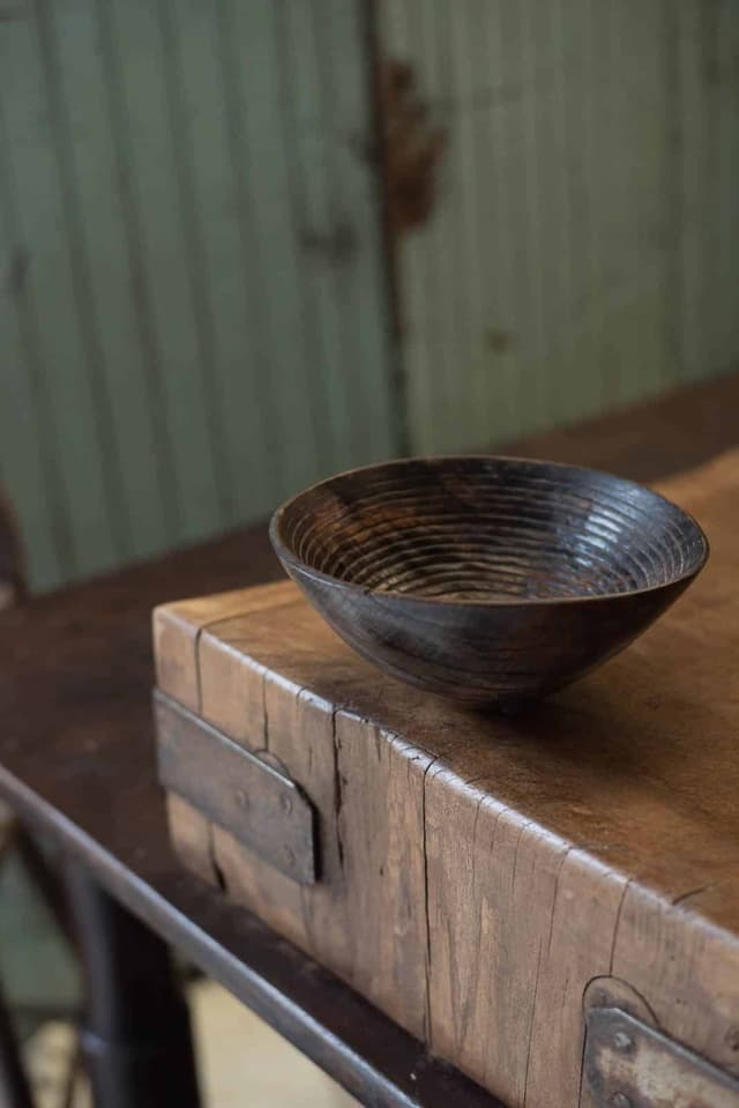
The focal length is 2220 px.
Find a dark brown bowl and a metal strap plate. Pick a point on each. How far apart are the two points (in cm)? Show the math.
Dark brown bowl: at (485, 570), depth ≈ 128.4 cm
Metal strap plate: at (237, 790), depth ≈ 131.7 cm
Gap across the image ≈ 19.6 cm
Depth gap = 131.7 - 128.4 = 3.3 cm
Total distance = √(gap across the image² + depth gap²) = √(19.6² + 3.3²) = 19.9 cm
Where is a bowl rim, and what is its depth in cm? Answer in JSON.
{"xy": [491, 602], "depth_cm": 111.0}
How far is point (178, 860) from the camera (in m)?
1.420
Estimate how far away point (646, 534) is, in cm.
122.9
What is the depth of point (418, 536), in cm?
128.6
